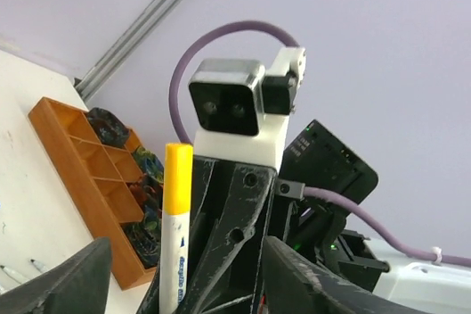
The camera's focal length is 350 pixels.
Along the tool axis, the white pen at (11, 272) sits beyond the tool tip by 10.0 cm.
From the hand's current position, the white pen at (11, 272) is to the left.
